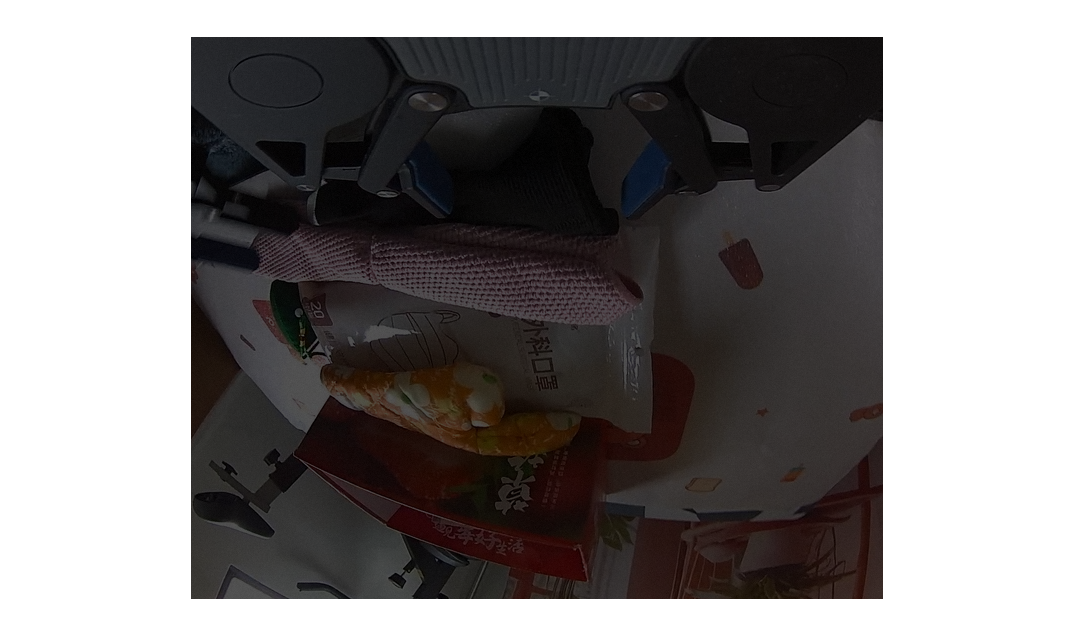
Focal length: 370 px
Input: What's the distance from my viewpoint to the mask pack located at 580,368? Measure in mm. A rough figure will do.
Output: Maybe 258 mm.
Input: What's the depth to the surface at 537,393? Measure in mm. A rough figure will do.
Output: It's about 273 mm away.
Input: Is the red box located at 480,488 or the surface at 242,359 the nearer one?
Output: The red box located at 480,488 is in front.
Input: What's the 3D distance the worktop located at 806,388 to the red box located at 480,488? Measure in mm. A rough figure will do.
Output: I'd say 285 mm.
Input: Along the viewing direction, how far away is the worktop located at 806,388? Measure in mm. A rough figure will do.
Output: 252 mm from the camera.
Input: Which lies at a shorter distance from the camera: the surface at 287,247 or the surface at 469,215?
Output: I'd say the surface at 469,215.
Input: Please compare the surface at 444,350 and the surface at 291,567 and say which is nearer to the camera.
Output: It's the surface at 444,350.
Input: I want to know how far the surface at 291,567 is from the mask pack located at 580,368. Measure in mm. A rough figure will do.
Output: Straight line: 1325 mm.
